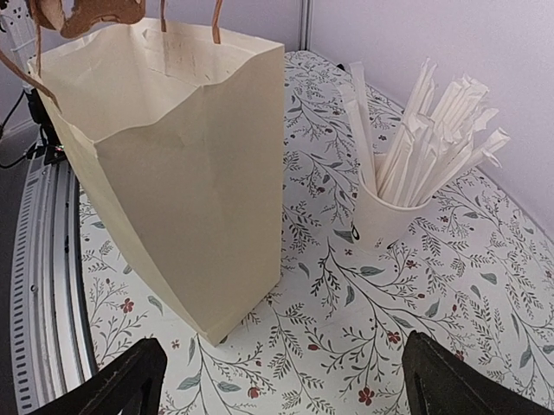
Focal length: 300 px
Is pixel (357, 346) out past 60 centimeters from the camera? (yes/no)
no
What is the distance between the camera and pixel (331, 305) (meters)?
0.324 meters
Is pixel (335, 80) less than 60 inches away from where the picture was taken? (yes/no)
yes
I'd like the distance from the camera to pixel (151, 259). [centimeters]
14.8 centimeters
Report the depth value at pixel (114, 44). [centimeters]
22.4 centimeters
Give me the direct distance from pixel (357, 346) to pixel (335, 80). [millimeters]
647 millimeters
